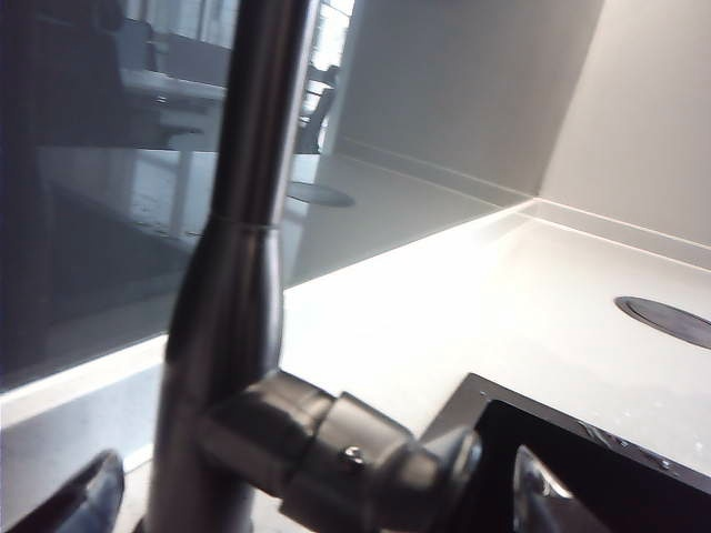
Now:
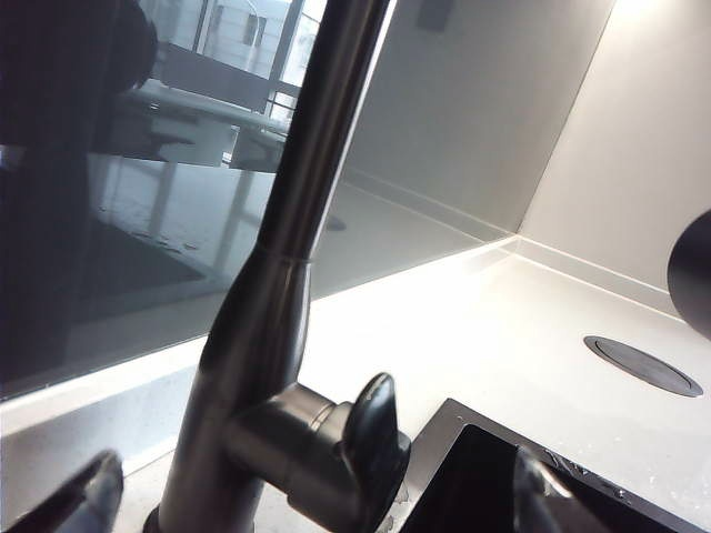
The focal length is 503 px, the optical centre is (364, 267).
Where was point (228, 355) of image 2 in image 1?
[193, 343]
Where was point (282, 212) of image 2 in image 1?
[238, 169]
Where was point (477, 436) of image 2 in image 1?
[503, 411]
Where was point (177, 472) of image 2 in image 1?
[156, 475]
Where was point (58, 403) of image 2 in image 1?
[19, 408]
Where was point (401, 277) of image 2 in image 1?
[413, 248]
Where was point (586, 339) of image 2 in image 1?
[616, 300]
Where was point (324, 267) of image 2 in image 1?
[329, 243]
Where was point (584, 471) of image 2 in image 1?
[624, 442]
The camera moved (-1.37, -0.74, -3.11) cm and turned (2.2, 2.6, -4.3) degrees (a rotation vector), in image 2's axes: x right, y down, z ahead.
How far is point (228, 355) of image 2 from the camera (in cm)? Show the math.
Same point in image 1: (193, 343)
Lens distortion: small
Corrected for the turn = (193, 343) rotated by (-2.2, -2.6, 4.3) degrees = (160, 350)
Shift in x = 160 − 228 = -68 px
Pixels from centre = 160 − 364 = -204 px
Depth = (focal length × move right − pixels from centre × move ahead) / shift = (503 × (-1.37) − (-204) × (-3.11)) / (-68) = (-689.11 − 634.44) / (-68) = -1323.55 / (-68) = 19.5 cm
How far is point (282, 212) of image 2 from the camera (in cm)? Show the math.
Same point in image 1: (238, 169)
Lens distortion: small
Corrected for the turn = (238, 169) rotated by (-2.2, -2.6, 4.3) degrees = (222, 178)
Shift in x = 222 − 282 = -60 px
Pixels from centre = 222 − 364 = -142 px
Depth = (focal length × move right − pixels from centre × move ahead) / shift = (503 × (-1.37) − (-142) × (-3.11)) / (-60) = (-689.11 − 441.62) / (-60) = -1130.73 / (-60) = 18.8 cm
